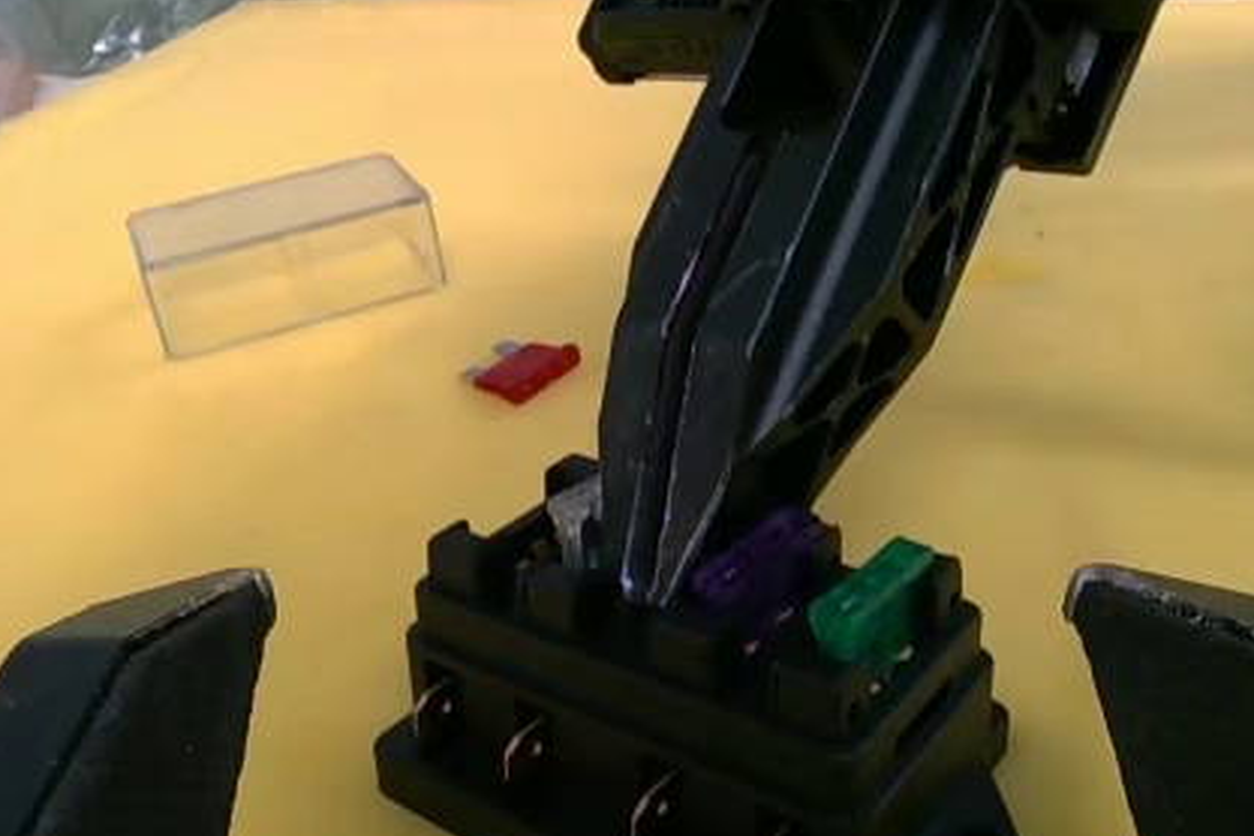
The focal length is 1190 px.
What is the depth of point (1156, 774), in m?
0.091
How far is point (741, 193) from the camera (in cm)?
13.2
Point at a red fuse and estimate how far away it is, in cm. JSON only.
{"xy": [521, 368], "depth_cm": 23.7}
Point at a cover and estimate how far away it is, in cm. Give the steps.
Location: (287, 251)
Edges: (146, 289), (435, 217)
Size in the image = √((435 − 146)² + (289 − 217)²) = 298 px
Real size ≈ 7.3 cm
Depth = focal length × real size ÷ size in the image = 1190 × 7.3 ÷ 298 = 29.2 cm
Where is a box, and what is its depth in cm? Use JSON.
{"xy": [702, 732], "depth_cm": 12.5}
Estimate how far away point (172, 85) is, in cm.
46.9
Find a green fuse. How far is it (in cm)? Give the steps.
Location: (873, 602)
Edges: (855, 571), (914, 644)
Size in the image = √((914 − 855)² + (644 − 571)²) = 94 px
Real size ≈ 1.0 cm
Depth = focal length × real size ÷ size in the image = 1190 × 1.0 ÷ 94 = 12.7 cm
